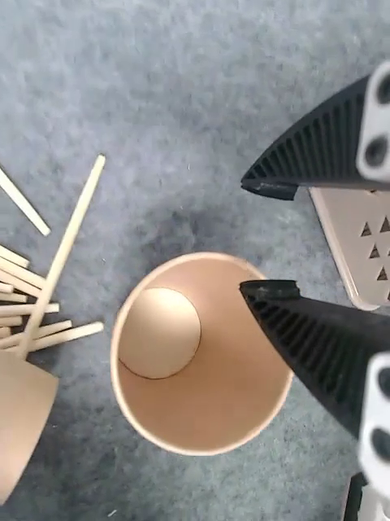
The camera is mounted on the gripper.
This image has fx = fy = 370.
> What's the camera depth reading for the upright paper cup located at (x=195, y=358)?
about 8.9 in
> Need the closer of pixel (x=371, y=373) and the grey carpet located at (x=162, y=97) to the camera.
pixel (x=371, y=373)
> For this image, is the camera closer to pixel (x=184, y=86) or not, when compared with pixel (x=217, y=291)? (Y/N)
N
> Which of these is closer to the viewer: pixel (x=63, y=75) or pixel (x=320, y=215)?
pixel (x=63, y=75)
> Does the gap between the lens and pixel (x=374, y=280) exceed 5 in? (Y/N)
Y
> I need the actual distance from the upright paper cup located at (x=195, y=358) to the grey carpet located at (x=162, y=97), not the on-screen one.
about 6.7 in
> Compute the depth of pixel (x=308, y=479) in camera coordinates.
about 9.5 in
